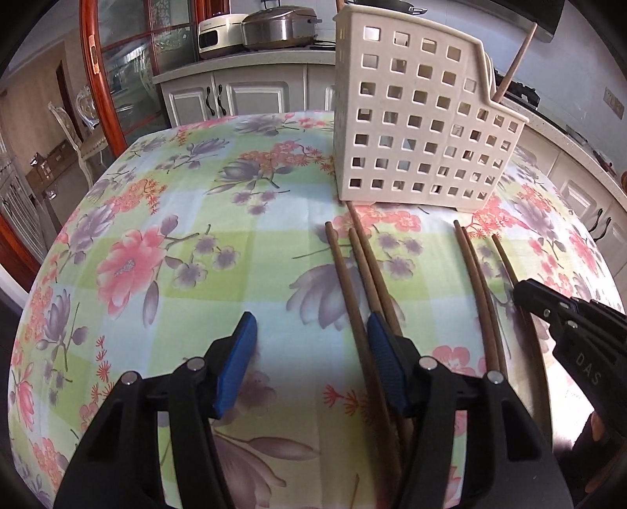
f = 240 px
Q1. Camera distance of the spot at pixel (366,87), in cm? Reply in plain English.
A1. Somewhere near 11.5 centimeters.

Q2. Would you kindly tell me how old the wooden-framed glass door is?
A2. I'm sorry, but I can't tell the door's age from the photo.

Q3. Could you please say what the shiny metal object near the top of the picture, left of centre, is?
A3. A lidded cooking pot

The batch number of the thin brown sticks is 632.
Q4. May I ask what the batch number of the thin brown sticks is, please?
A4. The batch number of the thin brown sticks is 632.

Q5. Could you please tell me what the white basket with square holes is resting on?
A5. A table with a floral cloth

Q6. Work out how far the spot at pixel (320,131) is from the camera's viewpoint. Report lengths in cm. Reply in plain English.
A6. It's about 28.4 centimeters away.

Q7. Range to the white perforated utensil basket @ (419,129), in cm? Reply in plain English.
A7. 13.1 centimeters from the camera.

